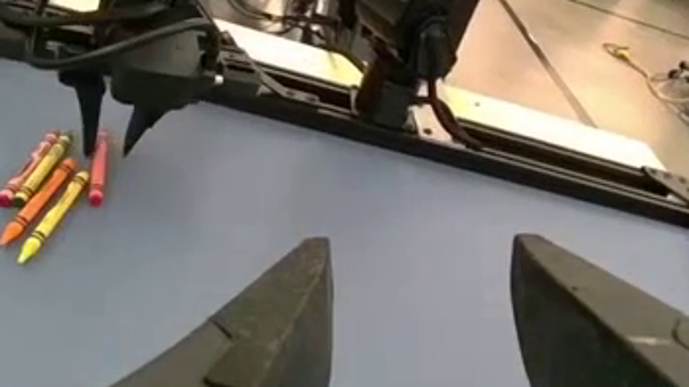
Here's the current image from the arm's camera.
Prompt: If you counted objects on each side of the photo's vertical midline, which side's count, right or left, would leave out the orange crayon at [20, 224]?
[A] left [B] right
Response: [B] right

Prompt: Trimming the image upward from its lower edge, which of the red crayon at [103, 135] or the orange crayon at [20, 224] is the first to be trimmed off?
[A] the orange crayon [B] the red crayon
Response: [A] the orange crayon

